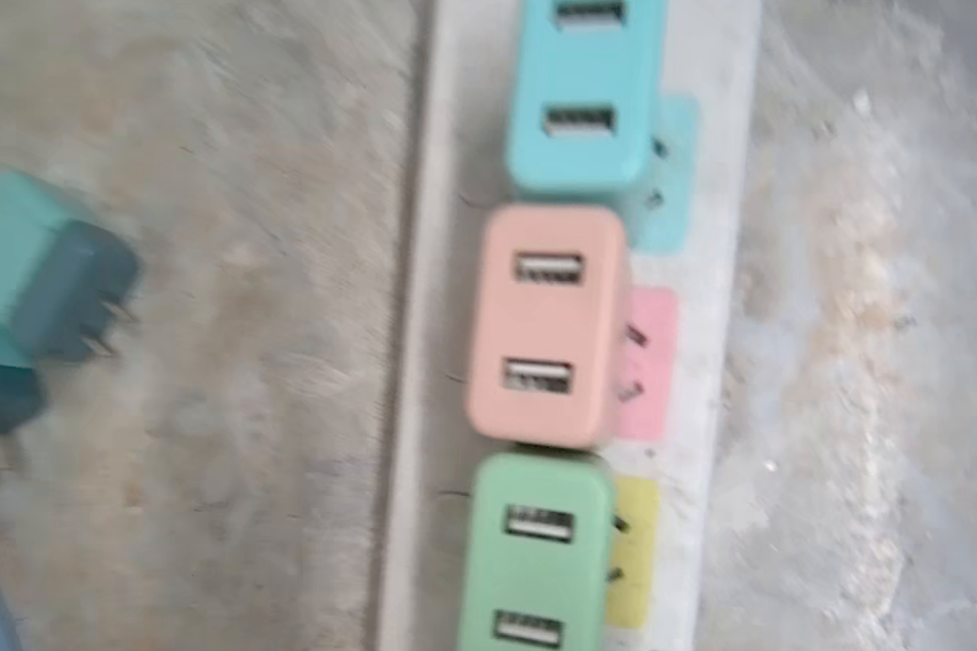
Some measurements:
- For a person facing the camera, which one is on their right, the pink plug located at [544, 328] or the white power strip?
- The pink plug.
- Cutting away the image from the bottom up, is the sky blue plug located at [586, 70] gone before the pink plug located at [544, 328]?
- No.
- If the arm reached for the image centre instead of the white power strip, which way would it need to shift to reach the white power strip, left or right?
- Right.
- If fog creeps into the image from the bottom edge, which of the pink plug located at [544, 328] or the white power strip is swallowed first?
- The pink plug.
